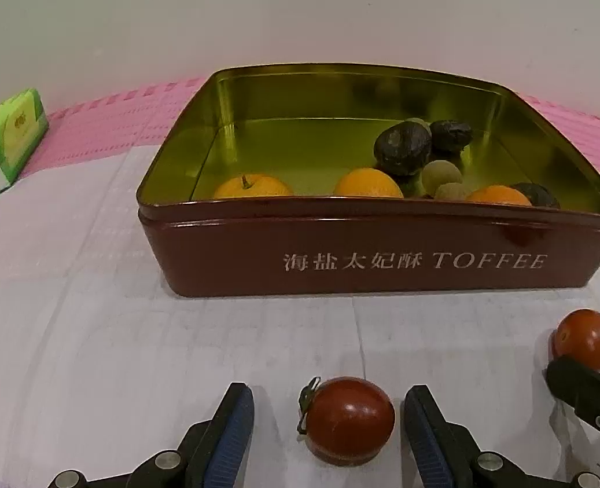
Which is closer: the surface at (320, 97), the surface at (445, 131)?
That would be the surface at (445, 131).
how about the surface at (81, 242), is it farther than 0.1 m from the camera
(yes/no)
yes
Which lies at a shorter distance from the camera: the surface at (417, 363) or the surface at (99, 77)?
the surface at (417, 363)
What is the distance between the surface at (445, 131) and the surface at (291, 29), measured point to point? I need it in meters.
Roughly 0.222 m.
